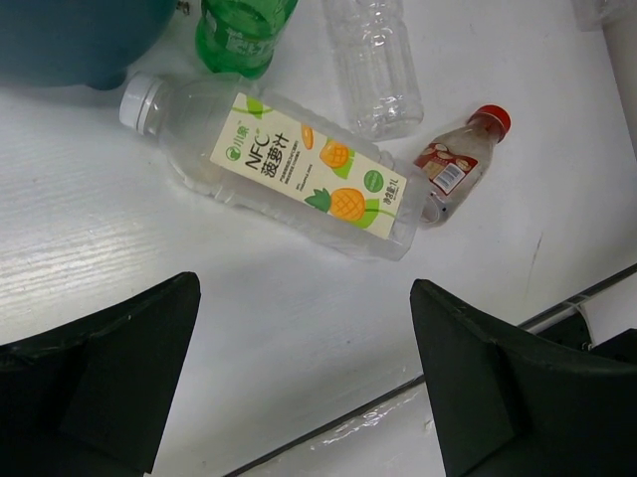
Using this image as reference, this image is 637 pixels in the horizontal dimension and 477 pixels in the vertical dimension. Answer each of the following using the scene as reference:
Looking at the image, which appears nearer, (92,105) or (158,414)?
(158,414)

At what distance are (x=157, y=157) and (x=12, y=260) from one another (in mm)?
125

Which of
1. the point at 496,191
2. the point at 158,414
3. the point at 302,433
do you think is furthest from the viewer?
the point at 496,191

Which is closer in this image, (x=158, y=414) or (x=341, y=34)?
(x=158, y=414)

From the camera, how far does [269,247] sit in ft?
1.113

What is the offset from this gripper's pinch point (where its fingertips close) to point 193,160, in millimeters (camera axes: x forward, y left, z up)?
(106, 76, 70)

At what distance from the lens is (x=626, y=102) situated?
53.2 centimetres

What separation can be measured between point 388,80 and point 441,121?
4.33 inches

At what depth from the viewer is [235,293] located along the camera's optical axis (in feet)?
1.069

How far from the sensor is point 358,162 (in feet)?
0.932

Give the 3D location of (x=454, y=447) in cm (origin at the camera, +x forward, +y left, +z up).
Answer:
(10.1, -3.6, -5.4)

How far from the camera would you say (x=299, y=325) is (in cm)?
34.4

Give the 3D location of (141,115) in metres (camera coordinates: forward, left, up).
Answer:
(0.258, 0.117, 0.084)

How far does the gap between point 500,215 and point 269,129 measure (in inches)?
11.77

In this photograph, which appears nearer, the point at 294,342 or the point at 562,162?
the point at 294,342

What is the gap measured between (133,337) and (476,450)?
8.7 cm

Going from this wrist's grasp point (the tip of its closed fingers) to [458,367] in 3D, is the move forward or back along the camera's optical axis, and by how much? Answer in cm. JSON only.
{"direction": "back", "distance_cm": 5.0}

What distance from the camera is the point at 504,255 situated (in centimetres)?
43.6

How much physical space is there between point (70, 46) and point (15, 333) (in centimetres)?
19.5

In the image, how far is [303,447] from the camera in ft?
1.097

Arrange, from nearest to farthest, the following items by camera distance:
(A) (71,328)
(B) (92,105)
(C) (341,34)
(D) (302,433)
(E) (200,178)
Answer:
(A) (71,328) < (E) (200,178) < (B) (92,105) < (D) (302,433) < (C) (341,34)

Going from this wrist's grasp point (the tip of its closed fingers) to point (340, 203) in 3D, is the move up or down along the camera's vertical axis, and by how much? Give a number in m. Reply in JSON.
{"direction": "up", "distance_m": 0.044}

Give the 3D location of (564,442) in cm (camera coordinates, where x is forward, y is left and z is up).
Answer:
(6.0, -3.8, -3.1)

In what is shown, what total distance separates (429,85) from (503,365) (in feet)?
1.302

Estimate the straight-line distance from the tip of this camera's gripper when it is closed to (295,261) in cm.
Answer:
19.8

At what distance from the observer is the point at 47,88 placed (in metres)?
0.286

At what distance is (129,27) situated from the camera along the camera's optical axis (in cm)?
23.6
